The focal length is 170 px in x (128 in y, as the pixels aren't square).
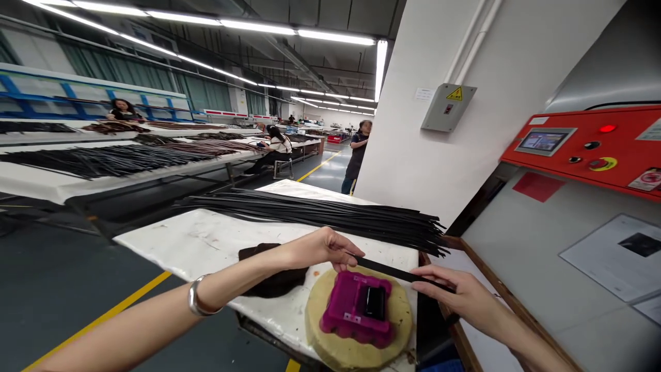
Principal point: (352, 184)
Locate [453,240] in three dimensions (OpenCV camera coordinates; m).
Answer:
(0.756, 0.551, 1.237)

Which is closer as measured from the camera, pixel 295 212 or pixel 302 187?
pixel 295 212

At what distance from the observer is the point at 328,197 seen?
2.606ft

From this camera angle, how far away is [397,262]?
466 millimetres

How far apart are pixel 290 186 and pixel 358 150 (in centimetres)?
159.8

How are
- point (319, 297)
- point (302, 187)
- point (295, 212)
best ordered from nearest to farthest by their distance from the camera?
1. point (319, 297)
2. point (295, 212)
3. point (302, 187)

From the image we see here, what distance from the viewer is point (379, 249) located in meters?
0.510

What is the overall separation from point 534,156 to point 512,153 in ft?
0.434

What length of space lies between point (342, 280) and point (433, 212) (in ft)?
3.765

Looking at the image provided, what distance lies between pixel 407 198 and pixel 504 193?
59.3 cm

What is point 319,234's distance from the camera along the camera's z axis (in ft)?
0.818

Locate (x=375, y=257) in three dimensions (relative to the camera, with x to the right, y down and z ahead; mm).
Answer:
(68, 275, 474)

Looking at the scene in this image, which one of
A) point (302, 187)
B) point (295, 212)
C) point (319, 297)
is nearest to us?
point (319, 297)

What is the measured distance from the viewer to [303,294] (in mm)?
349

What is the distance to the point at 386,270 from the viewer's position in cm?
26.2

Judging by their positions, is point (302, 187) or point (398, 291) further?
point (302, 187)

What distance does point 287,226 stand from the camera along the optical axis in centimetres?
53.7

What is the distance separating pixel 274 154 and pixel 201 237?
8.532 feet

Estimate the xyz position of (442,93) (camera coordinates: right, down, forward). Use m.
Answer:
(0.421, -0.569, 0.769)

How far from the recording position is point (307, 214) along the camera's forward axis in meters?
0.605

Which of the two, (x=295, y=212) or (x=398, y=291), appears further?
(x=295, y=212)

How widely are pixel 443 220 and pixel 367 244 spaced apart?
3.360 feet

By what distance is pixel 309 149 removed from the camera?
514.3 centimetres
